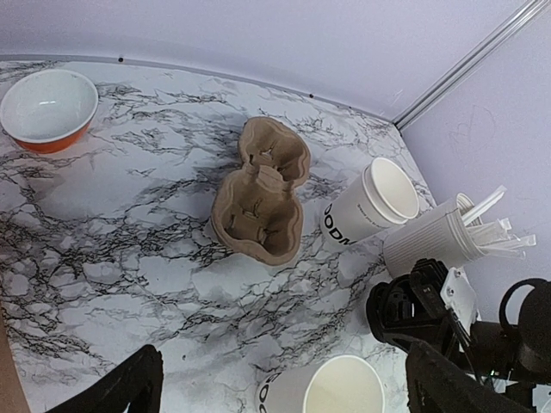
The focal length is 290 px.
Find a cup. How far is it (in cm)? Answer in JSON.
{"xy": [380, 201], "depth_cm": 32.1}
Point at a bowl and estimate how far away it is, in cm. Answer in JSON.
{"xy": [48, 107], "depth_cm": 25.7}
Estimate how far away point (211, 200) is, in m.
0.349
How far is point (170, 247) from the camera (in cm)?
29.6
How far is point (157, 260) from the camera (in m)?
0.281
